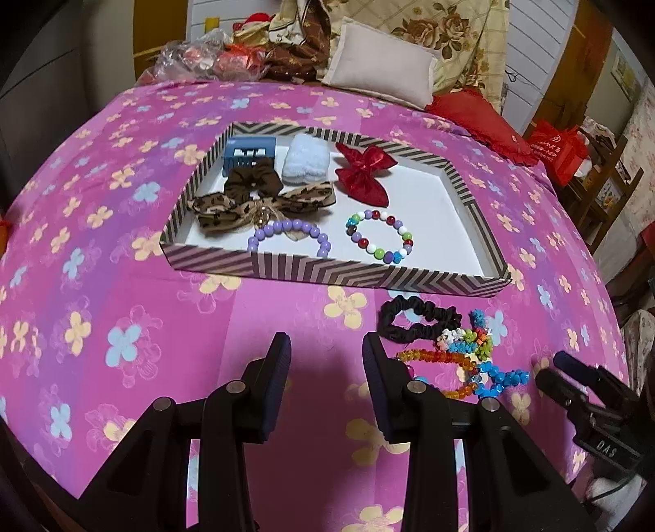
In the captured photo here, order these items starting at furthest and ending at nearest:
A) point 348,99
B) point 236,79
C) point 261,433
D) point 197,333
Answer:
point 236,79 → point 348,99 → point 197,333 → point 261,433

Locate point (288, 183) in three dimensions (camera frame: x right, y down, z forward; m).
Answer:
(-0.046, -0.105, 0.275)

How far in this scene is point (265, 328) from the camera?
0.183 meters

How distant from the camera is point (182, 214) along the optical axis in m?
0.196

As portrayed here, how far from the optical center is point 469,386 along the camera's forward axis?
0.172 meters

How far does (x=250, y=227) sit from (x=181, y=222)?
0.067 meters

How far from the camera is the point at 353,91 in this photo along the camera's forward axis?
0.699 meters

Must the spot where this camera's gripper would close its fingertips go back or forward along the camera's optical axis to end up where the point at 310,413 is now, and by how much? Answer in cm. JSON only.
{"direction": "forward", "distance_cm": 2.3}

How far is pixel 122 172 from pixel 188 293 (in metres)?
0.258

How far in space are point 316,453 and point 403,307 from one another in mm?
137

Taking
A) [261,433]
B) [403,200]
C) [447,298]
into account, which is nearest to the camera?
[261,433]

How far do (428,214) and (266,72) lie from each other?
79.5 centimetres

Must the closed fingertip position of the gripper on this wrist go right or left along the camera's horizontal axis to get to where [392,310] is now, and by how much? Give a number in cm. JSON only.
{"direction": "right", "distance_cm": 5.3}

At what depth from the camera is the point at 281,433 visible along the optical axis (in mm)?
143

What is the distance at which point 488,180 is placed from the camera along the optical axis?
1.372ft

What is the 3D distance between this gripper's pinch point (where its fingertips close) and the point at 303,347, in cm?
5.6

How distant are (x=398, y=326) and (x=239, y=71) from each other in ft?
2.792

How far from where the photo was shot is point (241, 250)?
0.170m

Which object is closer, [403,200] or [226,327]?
[226,327]

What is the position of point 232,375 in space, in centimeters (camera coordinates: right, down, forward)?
(-6.7, 7.0, 15.8)

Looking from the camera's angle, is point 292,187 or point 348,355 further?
point 292,187

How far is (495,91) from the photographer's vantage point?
0.659 m

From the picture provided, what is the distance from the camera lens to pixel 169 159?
277 millimetres

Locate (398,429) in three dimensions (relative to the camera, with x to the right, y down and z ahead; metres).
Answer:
(0.021, 0.046, 0.062)

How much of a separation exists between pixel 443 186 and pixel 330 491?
400 mm

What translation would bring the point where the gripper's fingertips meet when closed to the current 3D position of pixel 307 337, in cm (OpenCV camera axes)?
(-1.5, 1.2, 5.4)

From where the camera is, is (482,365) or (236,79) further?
(236,79)
